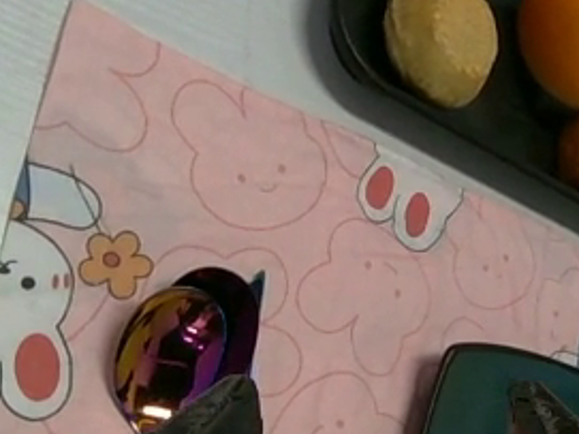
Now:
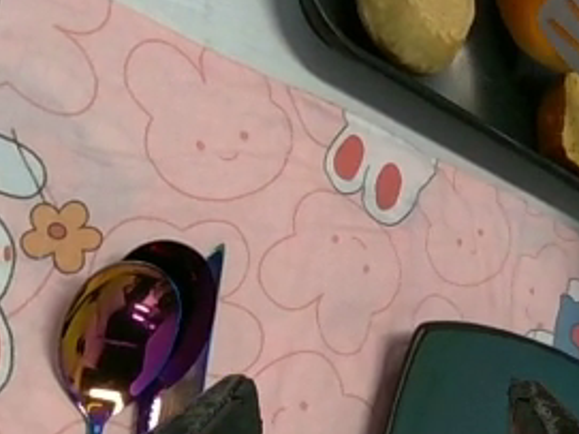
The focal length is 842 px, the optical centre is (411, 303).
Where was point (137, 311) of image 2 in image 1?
[188, 332]
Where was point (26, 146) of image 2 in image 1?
[83, 181]
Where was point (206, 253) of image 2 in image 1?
[248, 279]
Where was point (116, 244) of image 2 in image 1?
[165, 271]
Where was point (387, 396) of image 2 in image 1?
[419, 415]
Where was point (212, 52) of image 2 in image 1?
[252, 90]
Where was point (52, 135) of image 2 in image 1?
[106, 170]
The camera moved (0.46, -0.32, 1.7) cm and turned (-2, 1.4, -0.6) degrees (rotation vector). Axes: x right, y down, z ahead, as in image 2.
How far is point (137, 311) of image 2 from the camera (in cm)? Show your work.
In image 1: (188, 332)
Lens distortion: small
Without the rotation = (188, 332) rotated by (2, -1.4, 0.6) degrees = (166, 300)
Disparity in x = 166 - 137 = 29 px
Pixels from centre = 166 - 411 = -245 px
Depth = (focal length * move right - pixels from centre * move ahead) / disparity = (842 * 0.46 - (-245) * 1.7) / 29 = (387.32 - (-416.5)) / 29 = 803.82 / 29 = 27.7 cm
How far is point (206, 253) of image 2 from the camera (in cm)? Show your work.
In image 1: (248, 279)
Lens distortion: small
Without the rotation = (248, 279) rotated by (2, -1.4, 0.6) degrees = (227, 248)
Disparity in x = 227 - 206 = 21 px
Pixels from centre = 227 - 411 = -184 px
Depth = (focal length * move right - pixels from centre * move ahead) / disparity = (842 * 0.46 - (-184) * 1.7) / 21 = (387.32 - (-312.8)) / 21 = 700.12 / 21 = 33.3 cm
